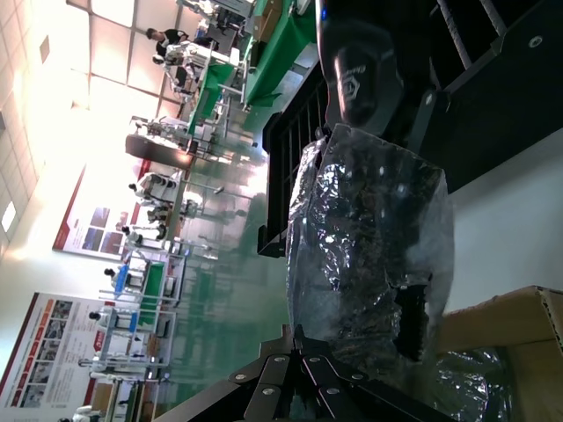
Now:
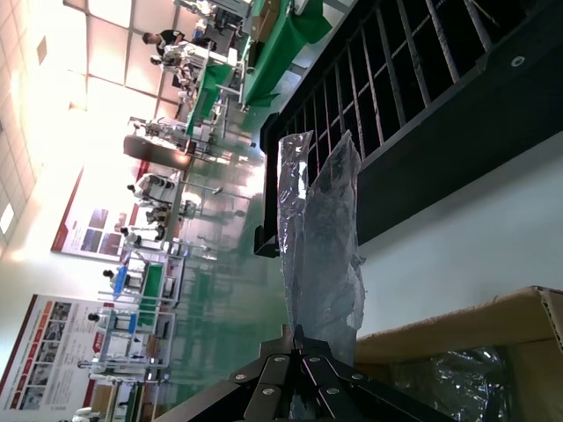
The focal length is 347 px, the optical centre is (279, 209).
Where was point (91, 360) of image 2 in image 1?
[91, 358]
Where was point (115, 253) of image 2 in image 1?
[116, 252]
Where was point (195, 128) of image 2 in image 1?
[197, 128]
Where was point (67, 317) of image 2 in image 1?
[68, 316]
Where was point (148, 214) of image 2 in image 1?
[149, 213]
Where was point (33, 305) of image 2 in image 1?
[35, 303]
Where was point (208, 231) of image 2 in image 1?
[210, 231]
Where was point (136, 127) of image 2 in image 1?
[138, 127]
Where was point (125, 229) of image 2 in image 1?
[126, 228]
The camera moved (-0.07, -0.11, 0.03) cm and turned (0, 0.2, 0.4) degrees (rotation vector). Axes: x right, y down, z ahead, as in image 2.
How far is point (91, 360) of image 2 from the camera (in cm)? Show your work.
In image 1: (91, 358)
Lens distortion: small
Without the rotation = (91, 358) rotated by (0, -0.2, -0.4) degrees = (90, 360)
Disparity in x = 90 - 91 = -1 px, too small to triangulate
Estimated depth ~ 615.4 cm
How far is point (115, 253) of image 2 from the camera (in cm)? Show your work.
In image 1: (116, 252)
Lens distortion: small
Without the rotation = (116, 252) rotated by (0, -0.2, -0.4) degrees = (115, 253)
Disparity in x = 115 - 115 = 0 px, too small to triangulate
Estimated depth ~ 689.4 cm
